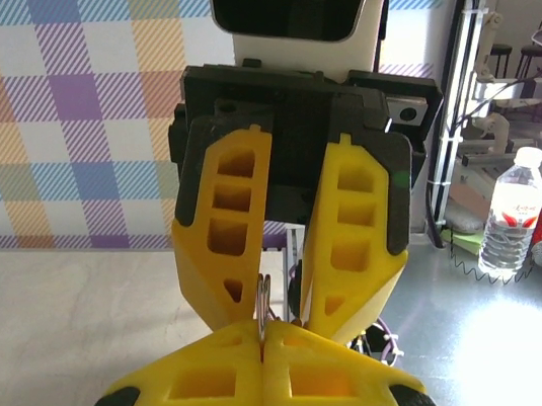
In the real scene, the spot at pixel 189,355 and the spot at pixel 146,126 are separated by 746 millimetres, point to point.
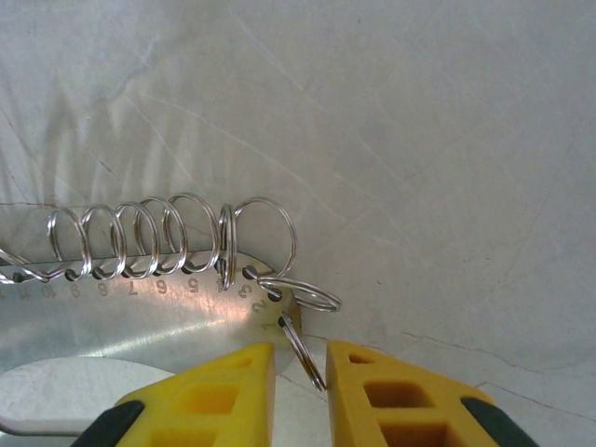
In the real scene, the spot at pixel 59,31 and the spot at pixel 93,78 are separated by 16 millimetres, point to point.
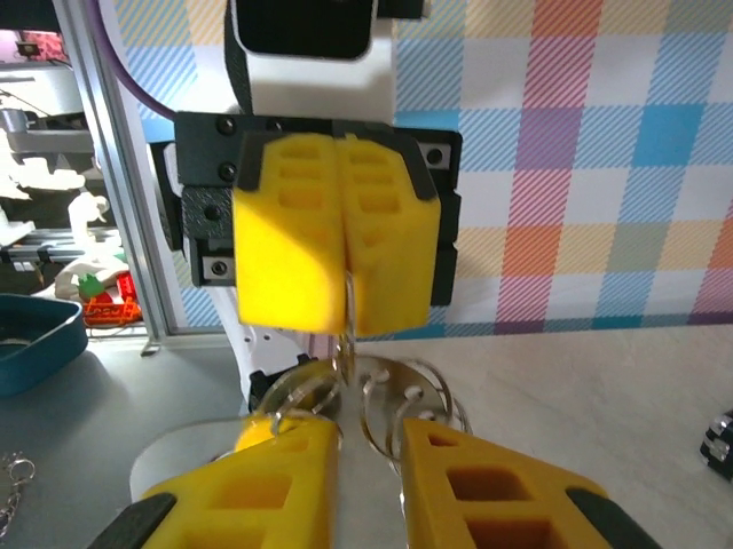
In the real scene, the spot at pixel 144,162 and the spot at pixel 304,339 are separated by 391 millimetres, point to point.
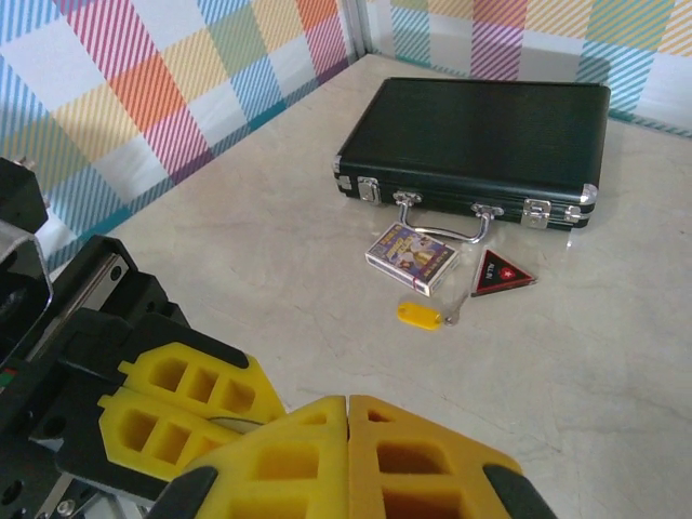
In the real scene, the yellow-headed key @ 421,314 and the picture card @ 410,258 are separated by 64 millimetres, point to point.
